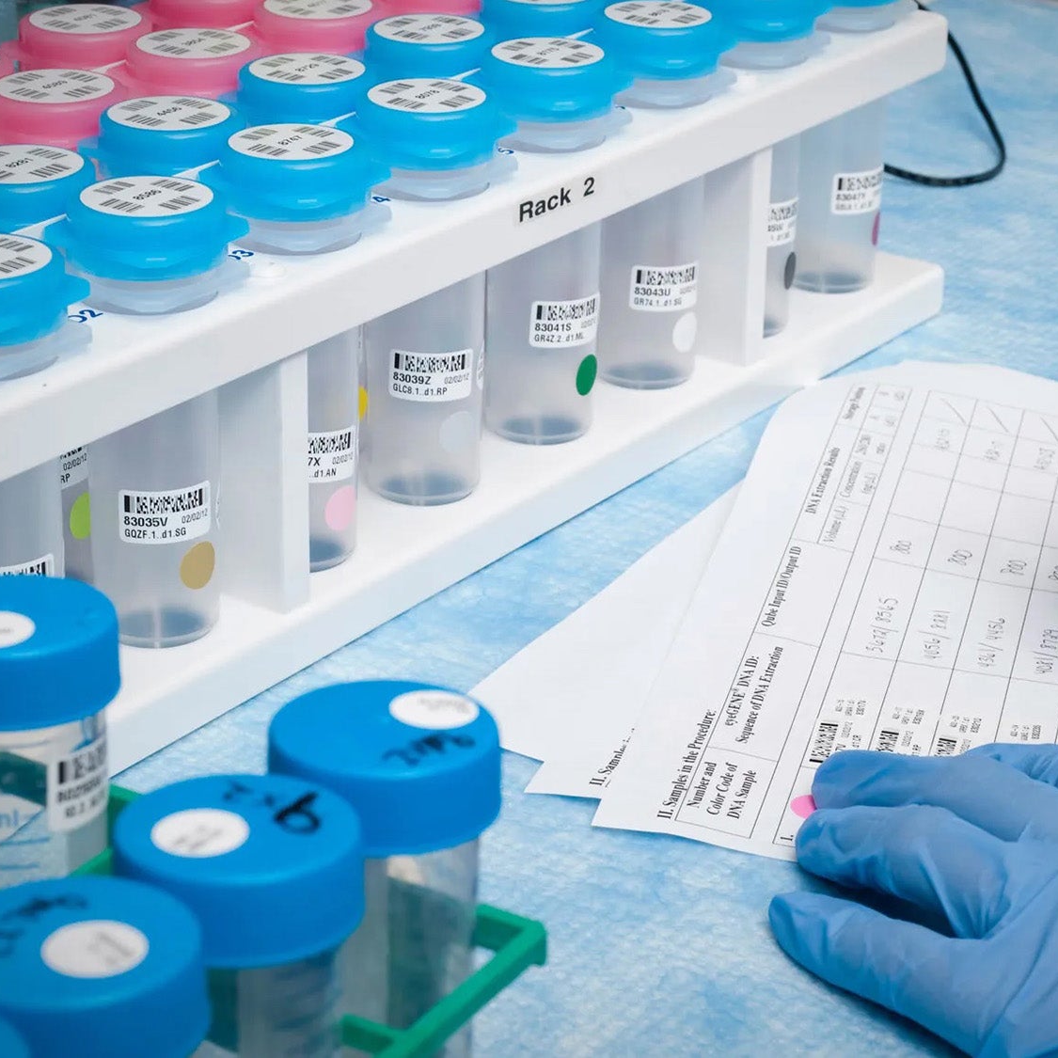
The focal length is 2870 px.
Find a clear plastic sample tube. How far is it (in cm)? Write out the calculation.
Position in the image: (401, 829)
Endpoints: (382, 682), (442, 1050)
Size in the image = √((442 - 382)² + (1050 - 682)²) = 373 px
Physical size ≈ 5.6 cm
Depth = focal length × physical size / size in the image = 2870 × 5.6 / 373 = 43.1 cm
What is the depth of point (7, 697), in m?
0.425
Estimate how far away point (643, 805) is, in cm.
57.3
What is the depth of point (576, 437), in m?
0.706
